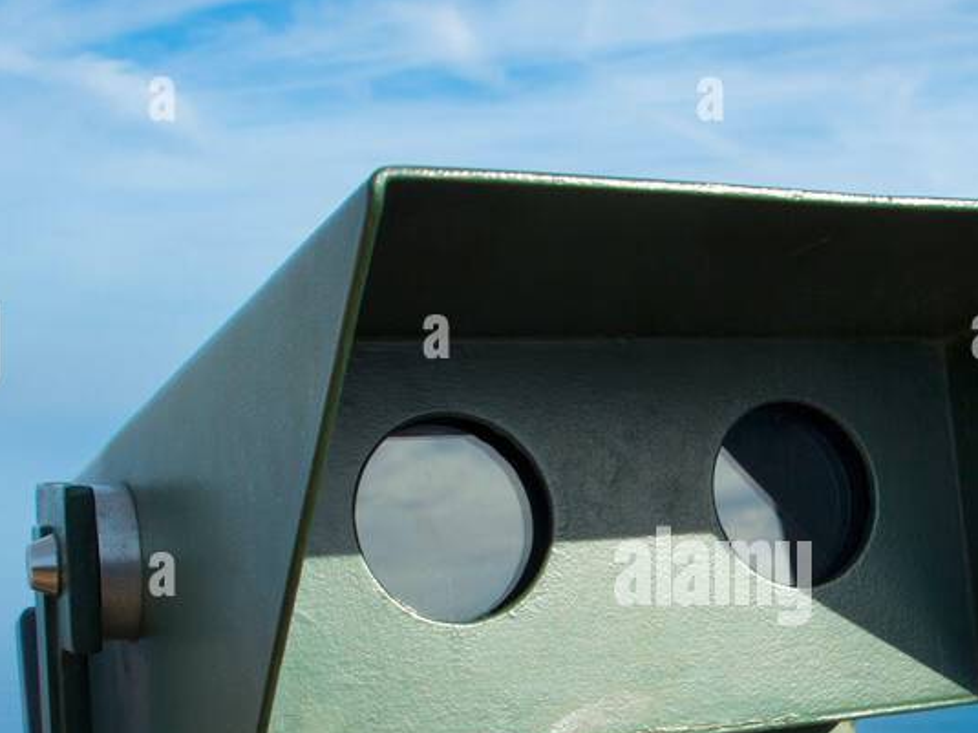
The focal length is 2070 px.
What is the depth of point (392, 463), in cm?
66.3
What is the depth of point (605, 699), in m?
0.695
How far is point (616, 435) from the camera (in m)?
0.706
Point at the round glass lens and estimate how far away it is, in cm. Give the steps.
Location: (448, 521)
Opposite edges: (403, 426), (490, 613)
Apparent size = sqrt((490 - 403)^2 + (613 - 426)^2) = 206 px
True size ≈ 6.8 cm
Depth = focal length * true size / apparent size = 2070 * 6.8 / 206 = 68.3 cm
